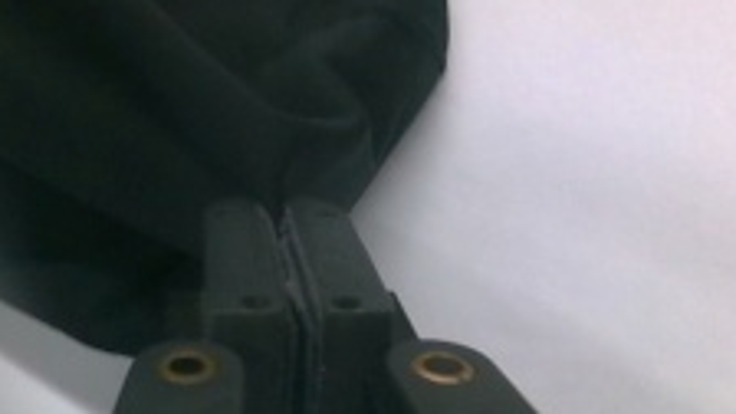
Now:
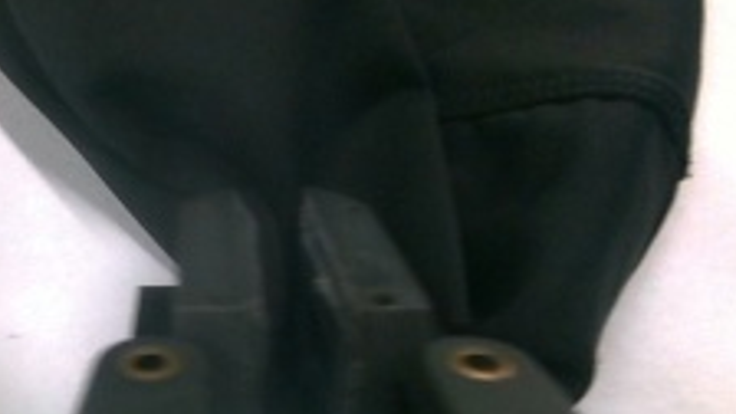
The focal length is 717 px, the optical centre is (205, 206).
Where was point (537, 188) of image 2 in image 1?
[328, 103]
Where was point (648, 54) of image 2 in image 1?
out of view
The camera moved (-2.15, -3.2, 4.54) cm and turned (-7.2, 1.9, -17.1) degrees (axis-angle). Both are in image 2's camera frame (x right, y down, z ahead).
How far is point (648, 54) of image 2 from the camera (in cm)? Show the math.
Same point in image 1: out of view, so can't triangulate
Depth ~ 11.5 cm
